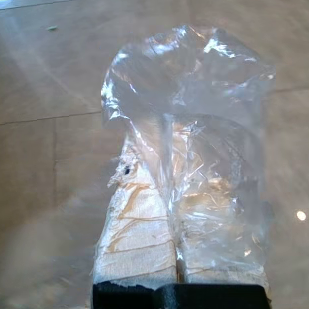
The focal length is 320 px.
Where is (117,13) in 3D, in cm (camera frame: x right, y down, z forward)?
(-11.1, -41.9, 93.2)

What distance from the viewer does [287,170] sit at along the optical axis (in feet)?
2.461

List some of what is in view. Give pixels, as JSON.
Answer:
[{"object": "trash bag", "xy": [192, 119]}]

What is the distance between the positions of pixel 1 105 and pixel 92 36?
32.2 centimetres

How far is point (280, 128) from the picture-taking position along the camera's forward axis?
79.0 centimetres

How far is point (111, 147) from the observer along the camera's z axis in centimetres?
76.7

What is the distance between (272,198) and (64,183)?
473mm

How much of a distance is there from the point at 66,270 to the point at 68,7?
29.51 inches

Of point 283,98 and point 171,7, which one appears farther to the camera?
point 171,7

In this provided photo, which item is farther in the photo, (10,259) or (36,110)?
(36,110)

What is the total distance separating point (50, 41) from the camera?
0.893 metres

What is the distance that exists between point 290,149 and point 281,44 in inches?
12.29

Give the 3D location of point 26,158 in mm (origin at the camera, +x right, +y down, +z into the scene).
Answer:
(-314, 11, 756)

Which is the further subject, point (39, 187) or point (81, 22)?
point (81, 22)

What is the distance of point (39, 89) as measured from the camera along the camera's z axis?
0.830 metres

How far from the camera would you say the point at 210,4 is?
0.943 metres

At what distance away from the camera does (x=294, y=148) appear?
77.2 cm

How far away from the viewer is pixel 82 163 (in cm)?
75.2
